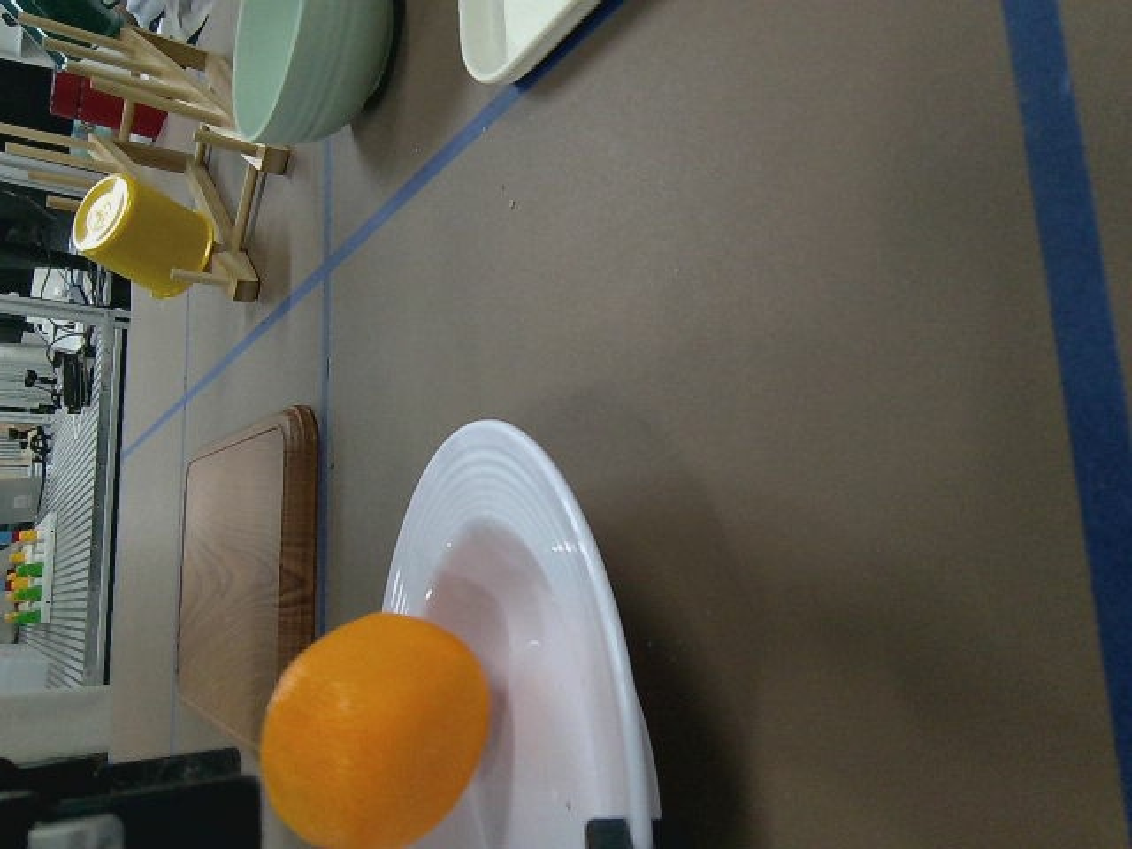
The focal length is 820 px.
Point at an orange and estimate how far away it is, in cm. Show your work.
Location: (375, 724)
Edge pixels: (273, 693), (473, 773)
Size in pixels = √((473 − 273)² + (773 − 693)²) = 215 px
Real size ≈ 6.6 cm
Distance from the camera = focal length × real size / size in pixels = 820 × 6.6 / 215 = 25.2 cm
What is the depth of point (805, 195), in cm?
20.5
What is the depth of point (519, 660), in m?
0.258
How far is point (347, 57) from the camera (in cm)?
39.6
